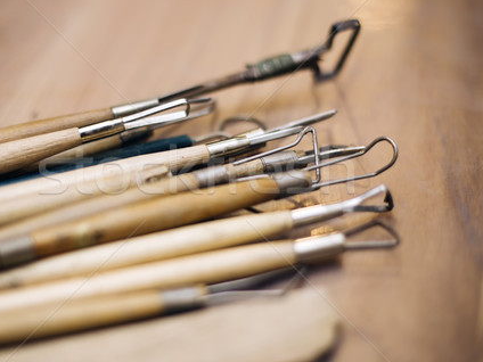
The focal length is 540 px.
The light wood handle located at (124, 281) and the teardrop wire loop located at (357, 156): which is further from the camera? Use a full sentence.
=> Comparing the teardrop wire loop located at (357, 156) and the light wood handle located at (124, 281), the more distant object is the teardrop wire loop.
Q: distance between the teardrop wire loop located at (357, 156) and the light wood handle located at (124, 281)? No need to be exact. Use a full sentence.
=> The Euclidean distance from the teardrop wire loop located at (357, 156) to the light wood handle located at (124, 281) measures 9 centimeters.
